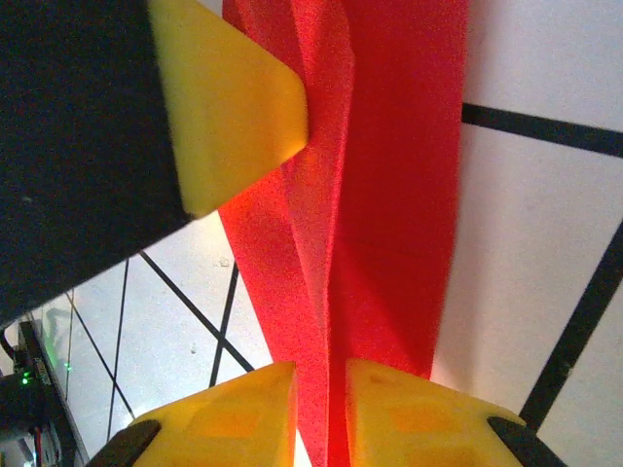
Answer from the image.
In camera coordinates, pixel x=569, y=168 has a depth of 2.7 in.
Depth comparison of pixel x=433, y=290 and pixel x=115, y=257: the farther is pixel x=433, y=290.
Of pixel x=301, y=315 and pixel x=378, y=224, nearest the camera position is pixel x=378, y=224.
